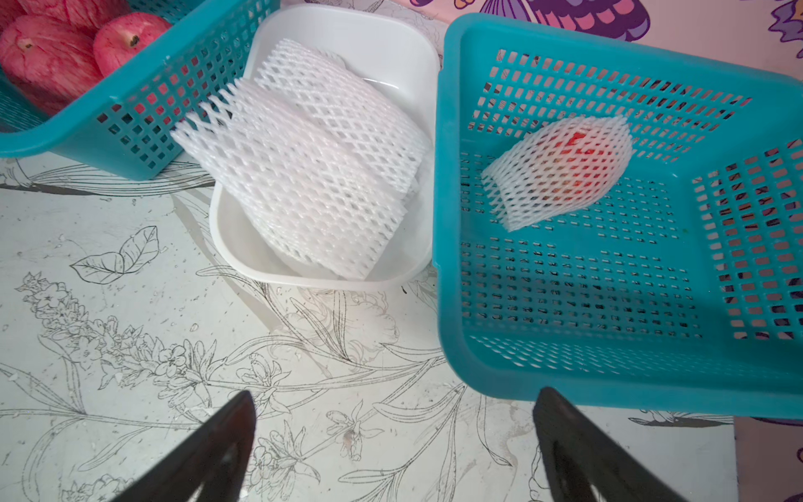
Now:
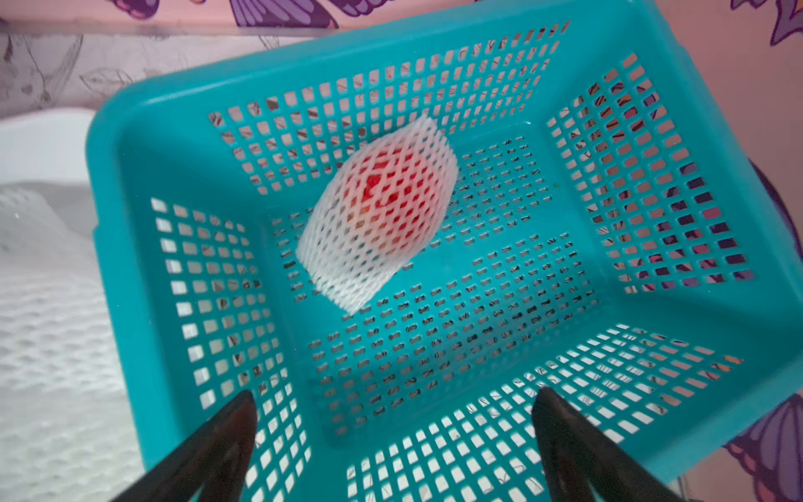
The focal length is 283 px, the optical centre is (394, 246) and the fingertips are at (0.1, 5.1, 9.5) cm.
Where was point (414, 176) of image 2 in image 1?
[607, 146]
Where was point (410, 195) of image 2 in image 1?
[600, 157]
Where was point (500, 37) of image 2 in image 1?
[697, 87]
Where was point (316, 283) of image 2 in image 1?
[501, 192]
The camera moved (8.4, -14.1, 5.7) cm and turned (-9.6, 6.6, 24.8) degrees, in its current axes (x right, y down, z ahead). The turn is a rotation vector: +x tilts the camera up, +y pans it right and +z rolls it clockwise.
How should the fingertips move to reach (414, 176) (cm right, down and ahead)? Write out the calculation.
In image 1: (607, 146)
Lens distortion: small
Without the rotation = (607, 146) rotated by (9.6, -6.6, -24.8) degrees = (507, 21)
Shift in y = 21 - 176 = -155 px
Pixels from centre = 21 - 246 = -225 px
Depth = (focal length * move down - pixels from centre * move ahead) / shift = (283 * (-14.1) - (-225) * 5.7) / (-155) = (-3990.3 - (-1282.5)) / (-155) = -2707.8 / (-155) = 17.5 cm
Right of the camera ~ 1.2 cm
Down from the camera ~ -4.0 cm
Offset = (right, down, depth) - fingertips = (1.2, -4.0, 17.5) - (0.1, 5.1, 9.5) = (1.1, -9.1, 8.0) cm
If I closed now, would that point be between the fingertips? no
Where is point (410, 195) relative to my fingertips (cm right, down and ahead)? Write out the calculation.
In image 1: (600, 157)
Lens distortion: small
Without the rotation = (600, 157) rotated by (9.6, -6.6, -24.8) degrees = (505, 35)
Shift in y = 35 - 195 = -160 px
Pixels from centre = 35 - 246 = -211 px
Depth = (focal length * move down - pixels from centre * move ahead) / shift = (283 * (-14.1) - (-211) * 5.7) / (-160) = (-3990.3 - (-1202.7)) / (-160) = -2787.6 / (-160) = 17.4 cm
Right of the camera ~ 0.9 cm
Down from the camera ~ -2.9 cm
Offset = (right, down, depth) - fingertips = (0.9, -2.9, 17.4) - (0.1, 5.1, 9.5) = (0.8, -8.0, 7.9) cm
If I closed now, would that point be between the fingertips? no
